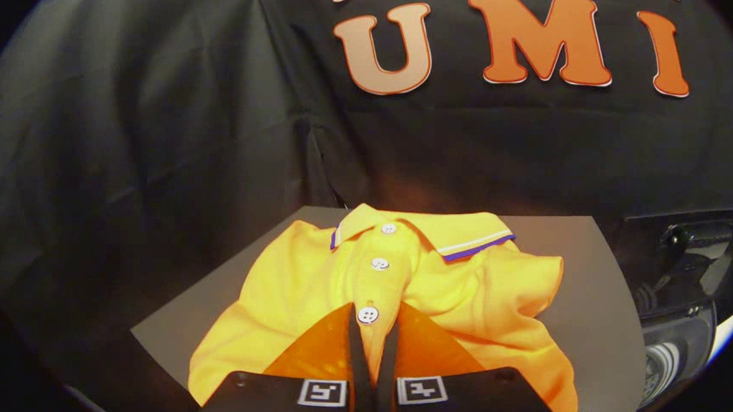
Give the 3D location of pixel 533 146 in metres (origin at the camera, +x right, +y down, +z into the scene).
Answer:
(0.468, -0.185, 0.657)

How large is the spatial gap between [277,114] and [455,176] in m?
0.62

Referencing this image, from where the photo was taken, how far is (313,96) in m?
0.87

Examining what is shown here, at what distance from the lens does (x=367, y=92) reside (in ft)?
2.64

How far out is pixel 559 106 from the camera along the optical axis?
0.56m

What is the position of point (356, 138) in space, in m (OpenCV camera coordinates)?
(-0.034, -0.263, 0.915)

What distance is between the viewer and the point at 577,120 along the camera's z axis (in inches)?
21.69

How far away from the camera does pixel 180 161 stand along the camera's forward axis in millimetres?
589

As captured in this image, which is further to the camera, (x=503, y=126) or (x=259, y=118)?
(x=259, y=118)

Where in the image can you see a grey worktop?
(588,301)

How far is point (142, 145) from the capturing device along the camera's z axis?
490mm

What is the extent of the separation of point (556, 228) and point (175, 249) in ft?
2.65

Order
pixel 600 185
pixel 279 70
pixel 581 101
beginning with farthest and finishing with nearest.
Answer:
1. pixel 279 70
2. pixel 600 185
3. pixel 581 101

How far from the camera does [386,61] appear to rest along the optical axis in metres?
0.72

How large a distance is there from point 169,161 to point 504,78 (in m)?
0.92

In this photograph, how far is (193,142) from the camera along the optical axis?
61.2 centimetres

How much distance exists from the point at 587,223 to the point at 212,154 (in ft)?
2.74

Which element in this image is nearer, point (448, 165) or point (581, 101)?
point (581, 101)
